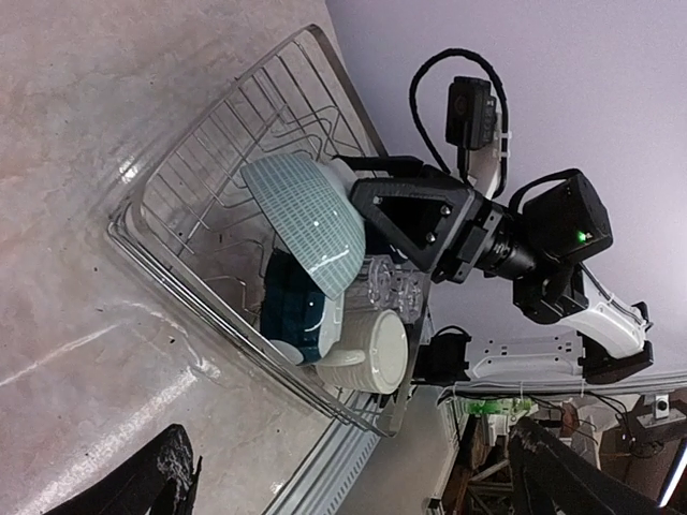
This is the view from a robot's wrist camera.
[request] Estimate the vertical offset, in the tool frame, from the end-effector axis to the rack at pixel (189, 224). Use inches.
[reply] 1.4 inches down
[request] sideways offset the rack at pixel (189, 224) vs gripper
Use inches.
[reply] 5.9 inches left
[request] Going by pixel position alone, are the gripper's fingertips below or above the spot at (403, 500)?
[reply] above
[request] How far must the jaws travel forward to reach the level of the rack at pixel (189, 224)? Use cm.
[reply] 26.1 centimeters
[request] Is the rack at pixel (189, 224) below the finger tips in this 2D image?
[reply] no
